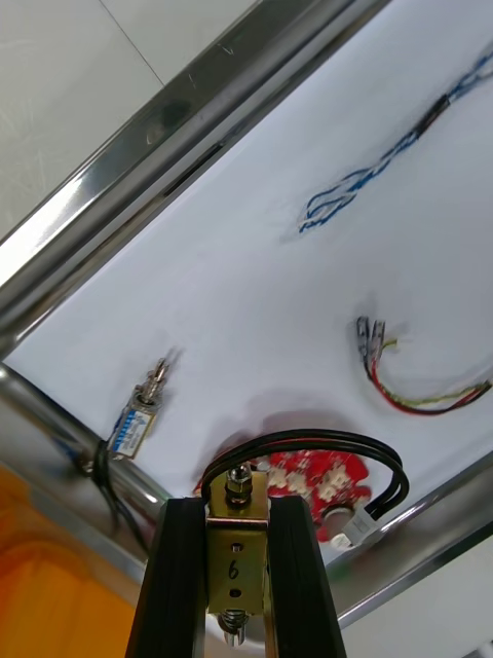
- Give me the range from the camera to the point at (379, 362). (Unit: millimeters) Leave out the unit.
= 202
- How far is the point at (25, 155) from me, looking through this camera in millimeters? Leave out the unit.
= 158
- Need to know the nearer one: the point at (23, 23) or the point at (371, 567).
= point at (23, 23)
